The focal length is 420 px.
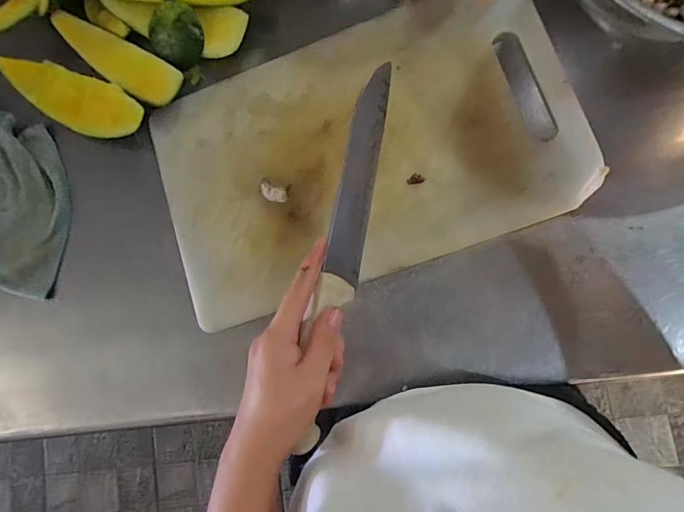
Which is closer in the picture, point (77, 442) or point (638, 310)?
point (638, 310)

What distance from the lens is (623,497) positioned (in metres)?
0.154

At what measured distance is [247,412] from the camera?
0.925 ft

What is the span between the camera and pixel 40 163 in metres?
0.467

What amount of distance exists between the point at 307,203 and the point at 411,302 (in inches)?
5.26

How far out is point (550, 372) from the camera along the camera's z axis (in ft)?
1.181

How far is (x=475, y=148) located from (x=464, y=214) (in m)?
0.061

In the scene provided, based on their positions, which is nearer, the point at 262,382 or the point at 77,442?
the point at 262,382

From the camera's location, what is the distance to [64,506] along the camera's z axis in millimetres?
1282

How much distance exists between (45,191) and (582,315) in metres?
0.547

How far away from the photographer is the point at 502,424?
0.218m

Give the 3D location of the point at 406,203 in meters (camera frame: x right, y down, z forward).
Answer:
(0.059, -0.047, 0.391)

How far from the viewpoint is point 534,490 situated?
0.533ft

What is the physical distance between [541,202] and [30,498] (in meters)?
1.683

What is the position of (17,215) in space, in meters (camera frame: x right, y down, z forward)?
(-0.342, -0.042, 0.452)

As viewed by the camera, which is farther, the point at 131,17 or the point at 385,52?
the point at 131,17

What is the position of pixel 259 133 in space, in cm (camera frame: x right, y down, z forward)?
(-8.2, -12.2, 43.1)

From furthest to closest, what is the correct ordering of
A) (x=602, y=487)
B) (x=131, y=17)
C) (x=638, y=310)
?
(x=131, y=17), (x=638, y=310), (x=602, y=487)

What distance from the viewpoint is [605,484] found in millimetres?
159

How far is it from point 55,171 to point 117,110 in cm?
9.9

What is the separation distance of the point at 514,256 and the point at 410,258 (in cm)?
9.0

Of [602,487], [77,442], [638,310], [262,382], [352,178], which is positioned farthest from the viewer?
[77,442]

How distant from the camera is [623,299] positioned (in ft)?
1.176
